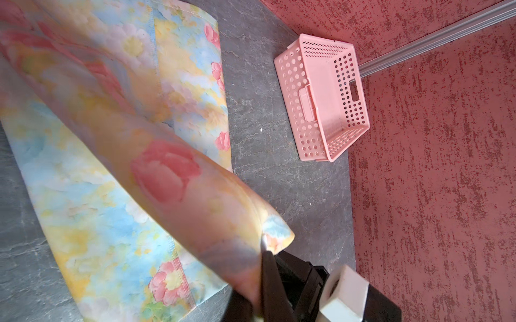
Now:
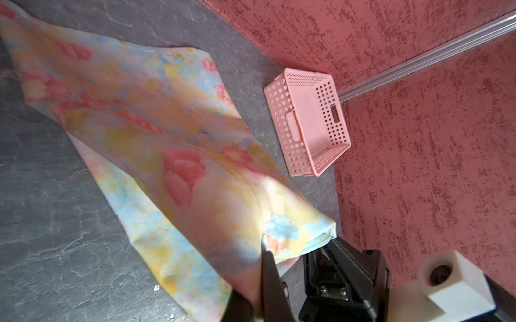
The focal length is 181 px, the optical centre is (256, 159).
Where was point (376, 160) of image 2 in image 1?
[397, 144]
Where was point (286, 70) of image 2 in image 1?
[302, 36]
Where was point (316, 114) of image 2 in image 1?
[333, 91]
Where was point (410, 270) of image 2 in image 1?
[422, 261]
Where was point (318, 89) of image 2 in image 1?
[336, 62]
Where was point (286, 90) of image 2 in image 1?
[301, 61]
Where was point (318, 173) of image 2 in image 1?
[332, 158]
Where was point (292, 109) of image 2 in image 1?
[306, 84]
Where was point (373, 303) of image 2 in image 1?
moved
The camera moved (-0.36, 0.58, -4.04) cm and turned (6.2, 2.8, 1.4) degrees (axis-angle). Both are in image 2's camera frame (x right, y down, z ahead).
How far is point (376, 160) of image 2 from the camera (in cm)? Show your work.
In image 1: (397, 144)
Lens distortion: small
Corrected for the turn = (397, 144) rotated by (-6.2, -2.8, -1.4) degrees = (383, 161)
Parallax in x = 383 - 376 = 7 px, too small to triangulate
Estimated depth ≈ 68.7 cm
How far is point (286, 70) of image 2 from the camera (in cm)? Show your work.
In image 1: (302, 36)
Lens distortion: small, but non-square pixels can throw off triangulation
Estimated depth ≈ 42.5 cm
